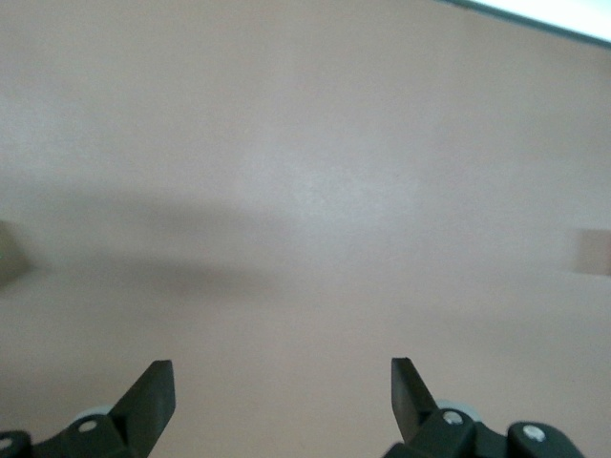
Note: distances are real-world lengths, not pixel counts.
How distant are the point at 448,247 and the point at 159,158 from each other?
1.187ft

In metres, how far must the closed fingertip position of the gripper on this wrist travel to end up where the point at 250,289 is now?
0.279

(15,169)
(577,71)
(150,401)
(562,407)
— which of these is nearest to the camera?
(150,401)

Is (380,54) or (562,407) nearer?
(380,54)

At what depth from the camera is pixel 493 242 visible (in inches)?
18.63

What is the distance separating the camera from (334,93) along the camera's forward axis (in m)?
0.433

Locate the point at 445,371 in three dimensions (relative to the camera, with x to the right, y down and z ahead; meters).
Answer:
(0.179, 0.184, 0.478)

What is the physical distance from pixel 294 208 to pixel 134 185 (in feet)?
0.597

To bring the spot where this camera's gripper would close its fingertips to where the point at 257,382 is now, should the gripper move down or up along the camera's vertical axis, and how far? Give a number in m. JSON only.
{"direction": "down", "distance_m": 0.125}

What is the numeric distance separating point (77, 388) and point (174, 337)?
122 millimetres

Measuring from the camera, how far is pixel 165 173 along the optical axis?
41.5cm

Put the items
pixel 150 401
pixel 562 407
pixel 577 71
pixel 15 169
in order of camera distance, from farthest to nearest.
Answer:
pixel 562 407 → pixel 577 71 → pixel 15 169 → pixel 150 401

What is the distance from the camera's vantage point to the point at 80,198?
40.5cm

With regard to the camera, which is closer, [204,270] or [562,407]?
[204,270]

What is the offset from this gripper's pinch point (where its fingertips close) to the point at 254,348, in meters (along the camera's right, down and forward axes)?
(-0.053, 0.083, 0.279)

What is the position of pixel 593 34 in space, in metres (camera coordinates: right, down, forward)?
(0.362, -0.248, 0.465)

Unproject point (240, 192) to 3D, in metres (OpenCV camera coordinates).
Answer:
(-0.078, -0.044, 0.427)

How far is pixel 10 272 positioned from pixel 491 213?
569 millimetres

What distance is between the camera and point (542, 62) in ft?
1.522

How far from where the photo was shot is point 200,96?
41.3 cm

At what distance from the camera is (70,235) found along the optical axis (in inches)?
16.01

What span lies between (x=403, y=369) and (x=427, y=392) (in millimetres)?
16

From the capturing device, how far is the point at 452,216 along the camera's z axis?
1.520 ft

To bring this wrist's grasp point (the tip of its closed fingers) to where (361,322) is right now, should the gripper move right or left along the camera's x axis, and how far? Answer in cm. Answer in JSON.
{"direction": "right", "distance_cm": 7.7}

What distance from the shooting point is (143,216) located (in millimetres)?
415

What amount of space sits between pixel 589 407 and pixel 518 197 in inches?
12.47

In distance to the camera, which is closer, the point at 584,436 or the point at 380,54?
the point at 380,54
